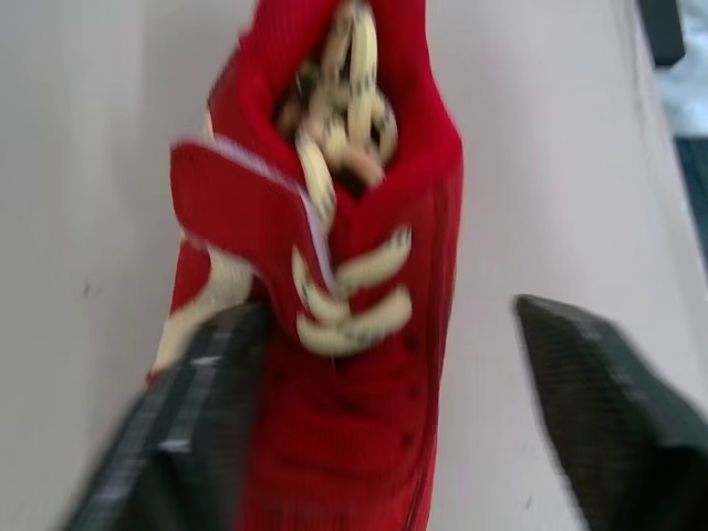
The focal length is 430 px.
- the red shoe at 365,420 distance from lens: 9 cm
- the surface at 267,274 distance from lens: 9 cm
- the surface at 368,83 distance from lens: 10 cm
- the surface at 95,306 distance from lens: 11 cm
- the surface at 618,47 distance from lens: 16 cm
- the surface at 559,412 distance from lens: 8 cm
